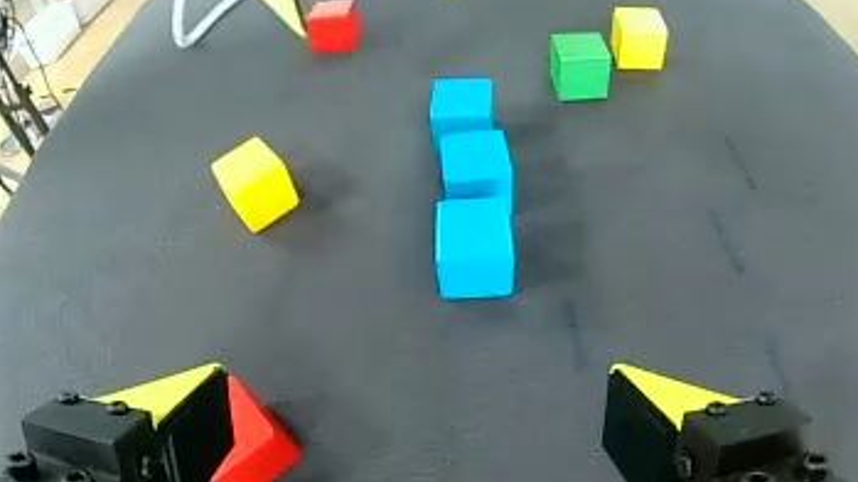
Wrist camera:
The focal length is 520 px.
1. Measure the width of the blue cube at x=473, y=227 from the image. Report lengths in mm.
About 29 mm
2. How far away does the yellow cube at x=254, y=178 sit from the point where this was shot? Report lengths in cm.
About 23.9 cm
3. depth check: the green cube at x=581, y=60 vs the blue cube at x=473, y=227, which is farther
The green cube
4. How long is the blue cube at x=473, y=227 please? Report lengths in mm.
About 41 mm
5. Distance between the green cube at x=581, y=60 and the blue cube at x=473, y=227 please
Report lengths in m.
About 0.134 m
